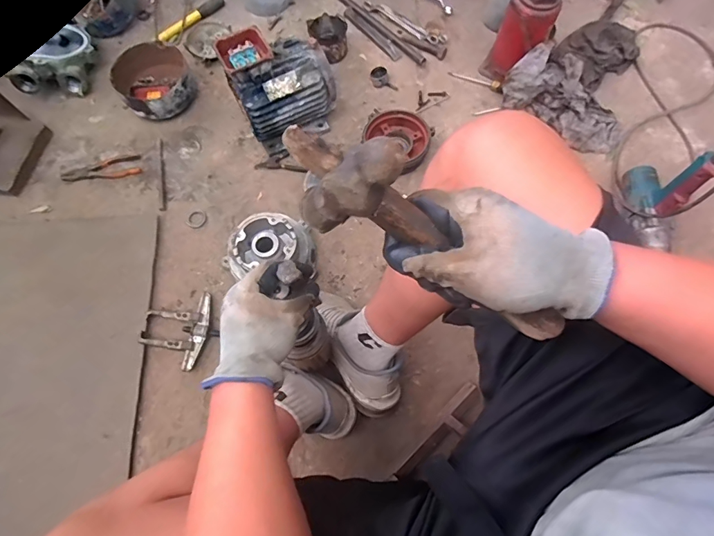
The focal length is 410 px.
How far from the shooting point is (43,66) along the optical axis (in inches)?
42.06

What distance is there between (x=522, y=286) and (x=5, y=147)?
1299 mm

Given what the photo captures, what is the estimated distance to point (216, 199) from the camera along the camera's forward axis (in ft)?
3.329

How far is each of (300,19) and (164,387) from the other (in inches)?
42.76

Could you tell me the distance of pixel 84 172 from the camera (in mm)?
1051

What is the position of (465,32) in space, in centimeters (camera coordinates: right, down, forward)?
(32.0, -69.1, 121.6)

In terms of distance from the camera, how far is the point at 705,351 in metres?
0.282

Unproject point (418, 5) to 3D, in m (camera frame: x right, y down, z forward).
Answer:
(0.186, -0.790, 1.247)

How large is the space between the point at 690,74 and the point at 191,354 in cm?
148.2

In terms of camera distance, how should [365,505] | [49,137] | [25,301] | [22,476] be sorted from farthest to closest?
[49,137] > [25,301] > [22,476] > [365,505]

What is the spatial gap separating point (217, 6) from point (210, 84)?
291mm

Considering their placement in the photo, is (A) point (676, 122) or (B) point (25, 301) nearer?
(B) point (25, 301)

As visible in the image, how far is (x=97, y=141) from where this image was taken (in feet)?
3.587

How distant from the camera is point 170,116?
1.090 meters

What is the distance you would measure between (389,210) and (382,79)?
95.0 cm

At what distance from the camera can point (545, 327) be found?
1.164 ft

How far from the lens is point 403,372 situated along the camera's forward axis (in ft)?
2.795

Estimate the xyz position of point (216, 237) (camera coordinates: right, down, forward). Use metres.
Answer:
(-0.332, -0.073, 0.979)

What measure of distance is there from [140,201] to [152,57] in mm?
397

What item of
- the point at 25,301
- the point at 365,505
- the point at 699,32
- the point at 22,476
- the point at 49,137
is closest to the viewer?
the point at 365,505

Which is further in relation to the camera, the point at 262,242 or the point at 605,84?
the point at 605,84

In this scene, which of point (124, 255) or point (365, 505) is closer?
point (365, 505)

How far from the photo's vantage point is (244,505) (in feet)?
0.999
